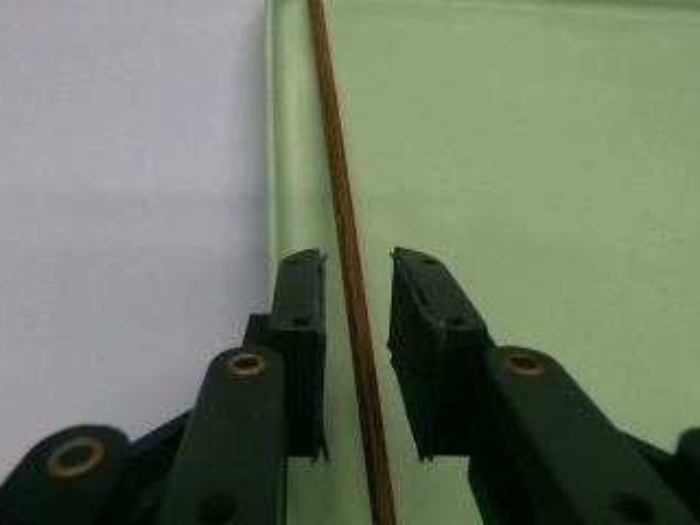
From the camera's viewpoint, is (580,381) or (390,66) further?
(390,66)

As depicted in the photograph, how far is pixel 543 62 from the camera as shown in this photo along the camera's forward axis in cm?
23.1

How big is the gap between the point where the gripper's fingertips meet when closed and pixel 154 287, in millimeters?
61

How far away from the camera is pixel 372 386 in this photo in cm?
11.4

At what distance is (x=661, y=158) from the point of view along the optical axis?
0.665ft

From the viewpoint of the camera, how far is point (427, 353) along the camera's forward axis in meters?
0.081

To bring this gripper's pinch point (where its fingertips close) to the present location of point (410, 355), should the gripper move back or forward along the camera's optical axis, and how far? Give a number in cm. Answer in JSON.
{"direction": "back", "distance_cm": 2.4}

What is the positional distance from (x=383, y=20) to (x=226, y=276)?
160 millimetres

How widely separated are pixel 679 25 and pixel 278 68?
22.5 centimetres

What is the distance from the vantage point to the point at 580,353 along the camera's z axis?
145 mm

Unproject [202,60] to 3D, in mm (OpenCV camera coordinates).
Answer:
(-63, -86, 196)

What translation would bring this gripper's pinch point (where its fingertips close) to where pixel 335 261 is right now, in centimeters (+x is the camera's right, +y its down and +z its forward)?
(-0.5, -0.7, 3.0)

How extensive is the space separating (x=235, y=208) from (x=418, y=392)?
0.311 feet

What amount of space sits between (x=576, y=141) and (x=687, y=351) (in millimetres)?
91

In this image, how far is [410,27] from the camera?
230mm

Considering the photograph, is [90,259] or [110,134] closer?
[90,259]

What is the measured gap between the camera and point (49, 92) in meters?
0.171

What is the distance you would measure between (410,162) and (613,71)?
129 mm

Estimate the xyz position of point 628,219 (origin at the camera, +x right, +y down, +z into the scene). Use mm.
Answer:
(100, -15, 180)

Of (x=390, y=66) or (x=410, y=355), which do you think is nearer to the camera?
(x=410, y=355)

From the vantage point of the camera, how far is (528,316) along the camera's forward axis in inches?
5.89

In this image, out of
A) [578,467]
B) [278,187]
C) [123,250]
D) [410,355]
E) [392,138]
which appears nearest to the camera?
[578,467]

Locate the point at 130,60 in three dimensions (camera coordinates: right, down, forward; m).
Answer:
(-0.092, -0.085, 0.190)

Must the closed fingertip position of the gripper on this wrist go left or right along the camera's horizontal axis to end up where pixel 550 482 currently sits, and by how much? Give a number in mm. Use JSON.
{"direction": "right", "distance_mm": 21}

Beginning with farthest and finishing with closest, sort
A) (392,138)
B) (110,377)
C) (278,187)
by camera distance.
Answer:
(392,138) → (278,187) → (110,377)

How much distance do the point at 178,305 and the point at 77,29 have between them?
0.148 meters

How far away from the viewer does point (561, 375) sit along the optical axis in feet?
0.234
